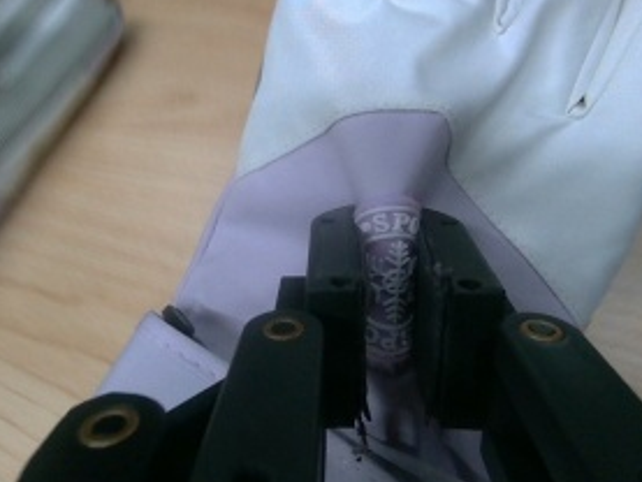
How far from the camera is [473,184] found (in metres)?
0.096

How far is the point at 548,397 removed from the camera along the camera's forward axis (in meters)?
0.056

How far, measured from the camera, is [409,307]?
3.64 inches

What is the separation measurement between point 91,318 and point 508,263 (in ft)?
0.475

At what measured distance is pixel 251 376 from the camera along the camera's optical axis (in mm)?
62

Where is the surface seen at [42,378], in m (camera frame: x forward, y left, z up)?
(0.172, 0.094, -0.047)

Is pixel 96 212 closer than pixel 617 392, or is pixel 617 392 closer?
pixel 617 392

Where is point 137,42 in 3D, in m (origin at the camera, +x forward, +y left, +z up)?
(0.238, 0.087, 0.094)

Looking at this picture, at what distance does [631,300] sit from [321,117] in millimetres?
112

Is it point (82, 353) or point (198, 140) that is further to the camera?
point (198, 140)

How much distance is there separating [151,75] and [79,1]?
0.164 feet

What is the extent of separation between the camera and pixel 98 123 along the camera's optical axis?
219 millimetres

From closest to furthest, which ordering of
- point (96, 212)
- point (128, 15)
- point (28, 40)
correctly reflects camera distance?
point (96, 212)
point (28, 40)
point (128, 15)

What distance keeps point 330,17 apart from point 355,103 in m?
0.022

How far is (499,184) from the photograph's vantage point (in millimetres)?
95

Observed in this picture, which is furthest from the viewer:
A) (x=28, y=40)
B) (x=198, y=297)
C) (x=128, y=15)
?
(x=128, y=15)

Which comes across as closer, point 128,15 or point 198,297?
point 198,297

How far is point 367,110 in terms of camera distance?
0.094 meters

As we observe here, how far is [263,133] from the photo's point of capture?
0.123 m

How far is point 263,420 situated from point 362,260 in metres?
0.038

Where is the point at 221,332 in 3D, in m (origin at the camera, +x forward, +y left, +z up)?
(0.142, 0.028, -0.025)

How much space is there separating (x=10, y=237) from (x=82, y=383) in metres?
0.073

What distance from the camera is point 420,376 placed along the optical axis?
0.287 feet
